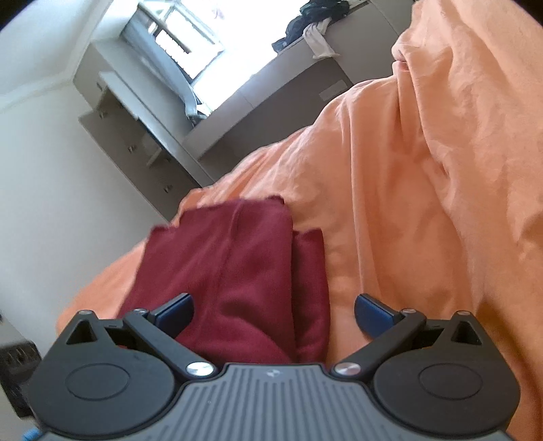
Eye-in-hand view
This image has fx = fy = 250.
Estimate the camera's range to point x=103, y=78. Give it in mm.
1417 mm, roughly.
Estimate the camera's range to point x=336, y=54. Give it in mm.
1215 mm, roughly.
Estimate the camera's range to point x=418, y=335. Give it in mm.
77 mm, roughly.
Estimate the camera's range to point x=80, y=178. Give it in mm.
1615 mm, roughly.
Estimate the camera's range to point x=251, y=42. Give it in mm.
1851 mm, roughly.
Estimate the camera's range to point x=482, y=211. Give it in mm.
100 mm, roughly.
